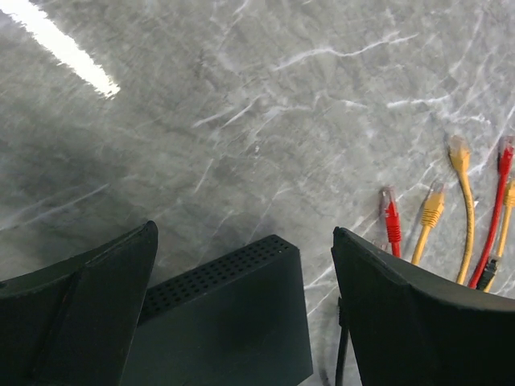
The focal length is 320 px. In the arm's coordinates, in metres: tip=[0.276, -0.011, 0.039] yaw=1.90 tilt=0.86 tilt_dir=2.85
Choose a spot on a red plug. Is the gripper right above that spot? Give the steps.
Red plug: at (392, 219)
Where the gripper would land: (215, 217)
Error right in the image ≈ 0.142 m
Error up in the image ≈ -0.020 m
Image right, in the arm's axes = (cos(yaw), sin(yaw)) = (cos(1.90), sin(1.90)) = (-0.323, 0.946)
Image up, in the arm's axes = (-sin(yaw), cos(yaw)) = (-0.946, -0.323)
Move = error right * image right + error up * image up = 0.142 * (-0.323, 0.946) + (-0.020) * (-0.946, -0.323) = (-0.027, 0.141) m
Target = tip + move = (0.276, -0.011) + (-0.027, 0.141) = (0.249, 0.130) m
Distance to move = sqrt((-0.027)^2 + 0.141^2) = 0.144 m
Lined up (within 0.02 m)? 0.144 >= 0.02, so no
